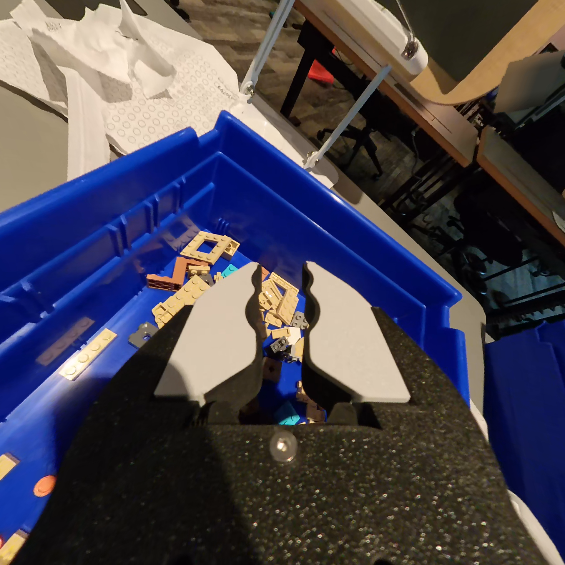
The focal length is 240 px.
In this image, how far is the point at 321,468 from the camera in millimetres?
46

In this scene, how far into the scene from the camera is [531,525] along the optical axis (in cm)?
14.8

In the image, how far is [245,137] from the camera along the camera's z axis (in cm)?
15.5

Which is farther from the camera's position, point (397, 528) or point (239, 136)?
point (239, 136)

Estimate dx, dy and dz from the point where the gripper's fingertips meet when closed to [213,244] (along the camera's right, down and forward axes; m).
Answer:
(-0.063, -0.025, 0.074)

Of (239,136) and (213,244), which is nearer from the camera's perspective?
(239,136)

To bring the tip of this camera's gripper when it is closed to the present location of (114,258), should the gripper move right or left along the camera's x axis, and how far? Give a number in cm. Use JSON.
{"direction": "left", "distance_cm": 9.3}

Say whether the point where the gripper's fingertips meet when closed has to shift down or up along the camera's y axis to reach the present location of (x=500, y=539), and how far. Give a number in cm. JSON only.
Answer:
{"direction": "down", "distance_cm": 5.3}

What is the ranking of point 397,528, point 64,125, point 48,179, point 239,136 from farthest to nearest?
point 64,125 → point 48,179 → point 239,136 → point 397,528

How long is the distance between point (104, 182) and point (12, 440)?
0.447ft

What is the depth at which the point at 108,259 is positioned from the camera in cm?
12.7

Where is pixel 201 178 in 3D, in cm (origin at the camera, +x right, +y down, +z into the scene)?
(-5.7, -7.3, 16.6)

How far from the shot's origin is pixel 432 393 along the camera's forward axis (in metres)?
0.06

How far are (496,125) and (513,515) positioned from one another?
2.33 meters

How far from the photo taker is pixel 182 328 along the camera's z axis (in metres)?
0.08

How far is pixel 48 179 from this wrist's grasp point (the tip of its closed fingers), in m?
0.20

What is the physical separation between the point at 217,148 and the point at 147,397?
16.0 centimetres

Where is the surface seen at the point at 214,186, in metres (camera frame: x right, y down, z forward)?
(-0.054, -0.076, 0.186)

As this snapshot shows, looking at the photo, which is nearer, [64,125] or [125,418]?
[125,418]

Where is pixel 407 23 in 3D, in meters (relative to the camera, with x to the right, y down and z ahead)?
(0.113, -0.235, 0.215)

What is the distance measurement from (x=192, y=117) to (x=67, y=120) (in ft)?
0.36

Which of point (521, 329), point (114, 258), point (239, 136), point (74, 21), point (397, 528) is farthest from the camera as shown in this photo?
point (521, 329)

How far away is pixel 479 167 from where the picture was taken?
4.027ft

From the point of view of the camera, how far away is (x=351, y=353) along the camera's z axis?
0.07 meters

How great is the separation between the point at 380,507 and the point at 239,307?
6.8cm

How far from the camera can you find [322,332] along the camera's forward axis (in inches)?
3.24

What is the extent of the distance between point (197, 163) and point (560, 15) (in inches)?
11.51
